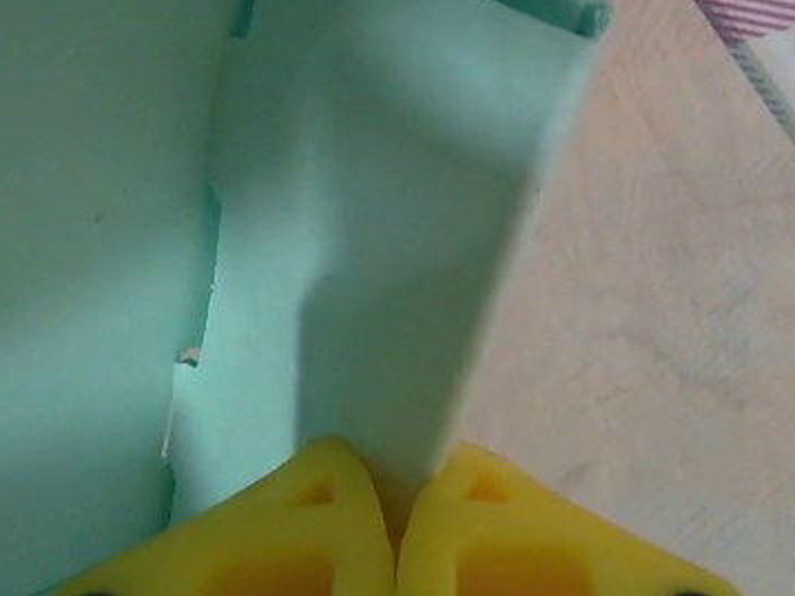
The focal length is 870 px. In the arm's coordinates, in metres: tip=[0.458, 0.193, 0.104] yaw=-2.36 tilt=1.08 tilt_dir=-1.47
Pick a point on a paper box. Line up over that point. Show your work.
Paper box: pixel (386, 240)
Going straight down, the gripper lands at: (3, 481)
Offset right in the image ≈ -0.006 m (measured parallel to the ground, though from here the point appears right of the landing spot)
Offset up in the image ≈ 0.027 m
Image right, in the arm's axes = (cos(yaw), sin(yaw)) = (cos(-2.36), sin(-2.36)) = (-0.710, -0.704)
Image up, in the arm's axes = (-sin(yaw), cos(yaw)) = (0.704, -0.710)
Move = offset right * image right + offset up * image up = -0.006 * (-0.710, -0.704) + 0.027 * (0.704, -0.710) = (0.023, -0.015) m
New position = tip + move = (0.458, 0.193) + (0.023, -0.015) = (0.481, 0.178) m
Length of the move = sqrt(0.023^2 + (-0.015)^2) = 0.027 m
Lined up before the move (within 0.02 m)? 0.027 >= 0.02, so no
